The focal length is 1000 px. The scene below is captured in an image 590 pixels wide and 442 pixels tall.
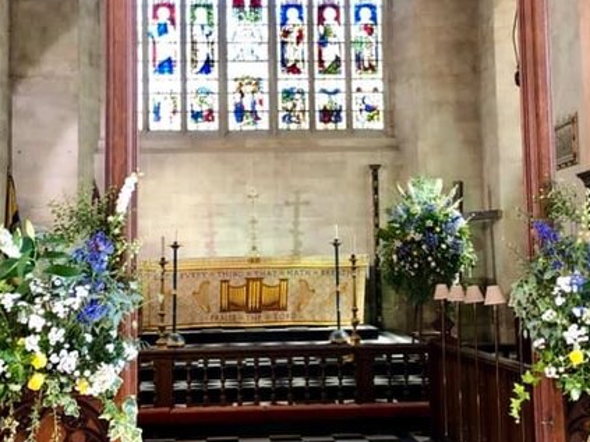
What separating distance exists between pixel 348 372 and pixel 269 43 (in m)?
6.23

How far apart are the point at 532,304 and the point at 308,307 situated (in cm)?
904

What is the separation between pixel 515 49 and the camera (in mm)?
12669

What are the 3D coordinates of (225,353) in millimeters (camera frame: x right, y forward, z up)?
(-620, 8964, -1176)

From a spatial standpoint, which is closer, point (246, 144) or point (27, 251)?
point (27, 251)

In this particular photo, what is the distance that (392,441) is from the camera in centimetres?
857

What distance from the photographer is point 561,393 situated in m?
3.57

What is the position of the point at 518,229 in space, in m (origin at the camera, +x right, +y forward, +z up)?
(2.98, 13.27, -0.11)

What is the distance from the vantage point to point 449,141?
45.5 feet

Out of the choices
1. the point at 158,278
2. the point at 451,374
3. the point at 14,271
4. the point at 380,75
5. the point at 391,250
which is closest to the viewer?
the point at 14,271

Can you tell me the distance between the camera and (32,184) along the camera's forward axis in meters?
13.7

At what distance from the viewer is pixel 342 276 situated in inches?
495

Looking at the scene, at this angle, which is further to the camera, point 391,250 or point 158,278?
point 158,278

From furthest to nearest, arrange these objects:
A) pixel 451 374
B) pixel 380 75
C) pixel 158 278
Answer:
1. pixel 380 75
2. pixel 158 278
3. pixel 451 374

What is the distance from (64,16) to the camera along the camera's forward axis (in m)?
13.9

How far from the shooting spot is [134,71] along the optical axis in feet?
12.0

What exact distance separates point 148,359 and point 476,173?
650cm

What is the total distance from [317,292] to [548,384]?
29.4ft

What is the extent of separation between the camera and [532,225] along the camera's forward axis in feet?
11.6

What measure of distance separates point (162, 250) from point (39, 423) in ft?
31.6

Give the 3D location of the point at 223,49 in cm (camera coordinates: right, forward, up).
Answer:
(-105, 1459, 253)

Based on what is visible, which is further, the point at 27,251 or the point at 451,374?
the point at 451,374

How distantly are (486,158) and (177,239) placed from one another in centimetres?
446
